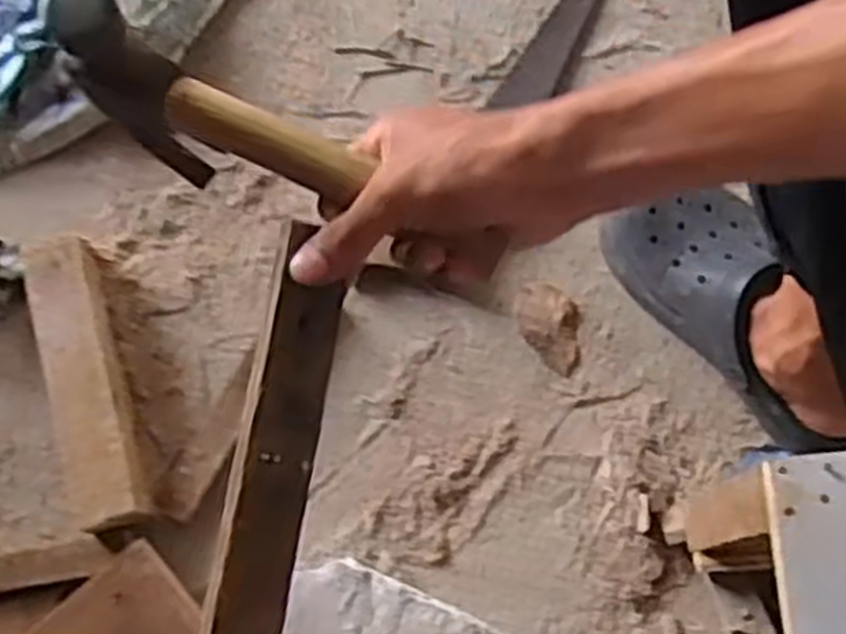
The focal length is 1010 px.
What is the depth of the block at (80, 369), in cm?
80.0
